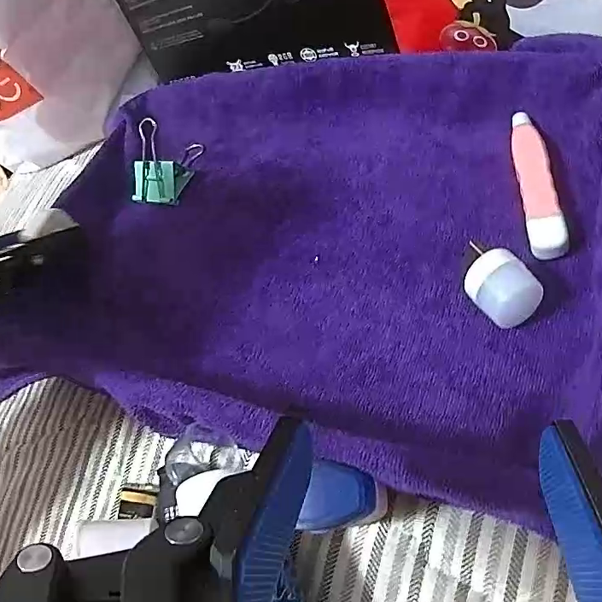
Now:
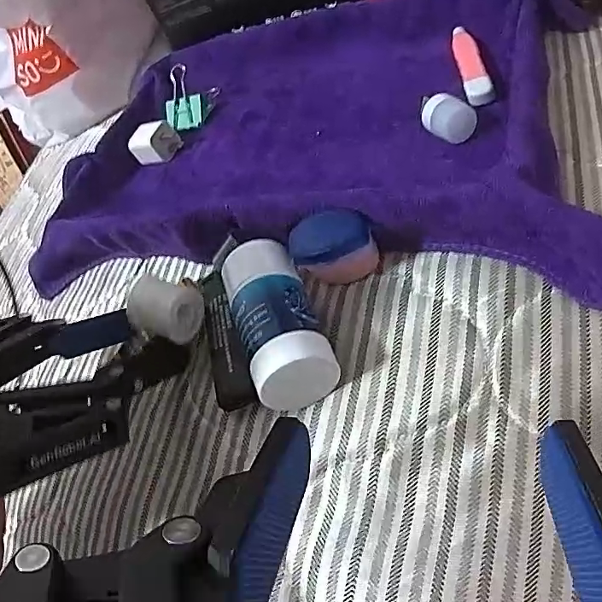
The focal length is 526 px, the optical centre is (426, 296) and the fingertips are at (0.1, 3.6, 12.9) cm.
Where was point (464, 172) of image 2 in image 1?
[517, 383]
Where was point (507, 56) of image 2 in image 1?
[587, 175]
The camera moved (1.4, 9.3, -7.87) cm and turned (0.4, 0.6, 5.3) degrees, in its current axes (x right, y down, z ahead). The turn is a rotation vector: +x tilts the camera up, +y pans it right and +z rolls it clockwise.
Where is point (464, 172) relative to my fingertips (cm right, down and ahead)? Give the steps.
In image 1: (517, 383)
Lens distortion: small
Corrected for the turn = (517, 383) rotated by (-0.4, -0.6, -5.3) degrees = (519, 378)
Shift in y = 378 - 172 = 206 px
Pixels from centre = 378 - 296 = 82 px
Depth = (focal length * move down - pixels from centre * move ahead) / shift = (526 * 9.3 - 82 * (-7.87)) / 206 = (4891.8 - (-645.34)) / 206 = 5537.14 / 206 = 26.9 cm
Right of the camera ~ 2.0 cm
Down from the camera ~ -6.5 cm
From the fingertips = (right, down, depth) - fingertips = (2.0, -6.5, 26.9) - (0.1, 3.6, 12.9) = (1.9, -10.1, 14.0) cm
Between the fingers? no
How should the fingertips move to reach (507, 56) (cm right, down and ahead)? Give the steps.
In image 1: (587, 175)
Lens distortion: too large to triangulate
Depth ~ 31.1 cm
Right of the camera ~ 5.2 cm
Down from the camera ~ -15.5 cm
From the fingertips = (right, down, depth) - fingertips = (5.2, -15.5, 31.1) - (0.1, 3.6, 12.9) = (5.1, -19.1, 18.2) cm
Between the fingers? no
